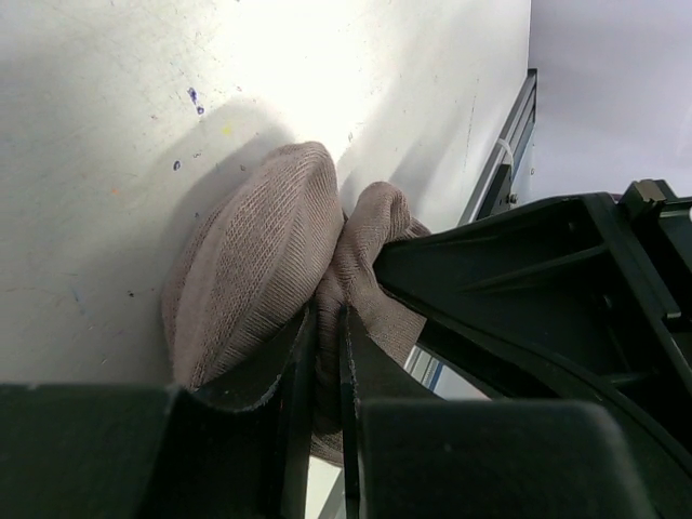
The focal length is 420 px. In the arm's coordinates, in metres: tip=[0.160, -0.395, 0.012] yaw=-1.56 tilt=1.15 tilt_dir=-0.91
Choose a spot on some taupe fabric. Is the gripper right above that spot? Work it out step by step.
Taupe fabric: at (255, 260)
Spot straight below the gripper: (327, 312)
Offset right in the image ≈ -0.041 m
Offset up in the image ≈ 0.030 m
Image right, in the arm's axes = (cos(yaw), sin(yaw)) = (cos(-1.56), sin(-1.56)) = (0.011, -1.000)
Image up, in the arm's axes = (-sin(yaw), cos(yaw)) = (1.000, 0.011)
Move = offset right × image right + offset up × image up = -0.041 × (0.011, -1.000) + 0.030 × (1.000, 0.011) = (0.030, 0.041) m
Target = tip + move = (0.160, -0.395) + (0.030, 0.041) = (0.190, -0.354) m
Length of the move = √(0.030² + 0.041²) = 0.051 m
Lined up (within 0.02 m)? 0.051 ≥ 0.02, so no
